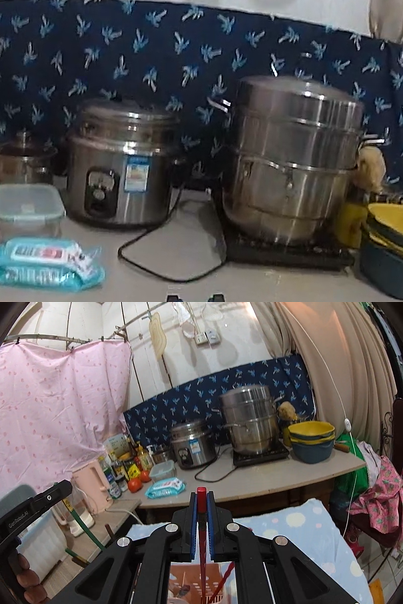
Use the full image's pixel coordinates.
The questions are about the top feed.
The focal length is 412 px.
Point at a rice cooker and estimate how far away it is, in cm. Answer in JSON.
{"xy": [121, 167], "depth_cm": 82.2}
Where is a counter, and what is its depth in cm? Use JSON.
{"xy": [261, 301], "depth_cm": 69.9}
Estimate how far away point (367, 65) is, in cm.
106.5
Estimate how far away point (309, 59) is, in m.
1.05
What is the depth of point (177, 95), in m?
1.07
